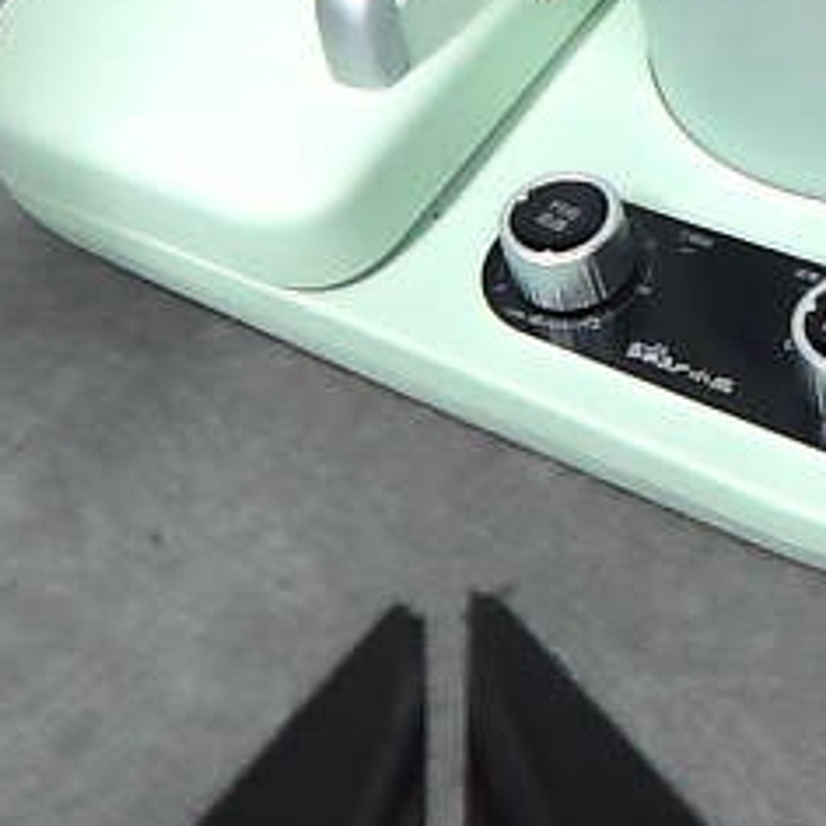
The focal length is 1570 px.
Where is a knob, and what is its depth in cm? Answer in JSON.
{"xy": [568, 246], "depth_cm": 40.2}
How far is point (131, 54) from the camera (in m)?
0.481
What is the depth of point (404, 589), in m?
0.436
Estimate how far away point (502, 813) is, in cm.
9.6
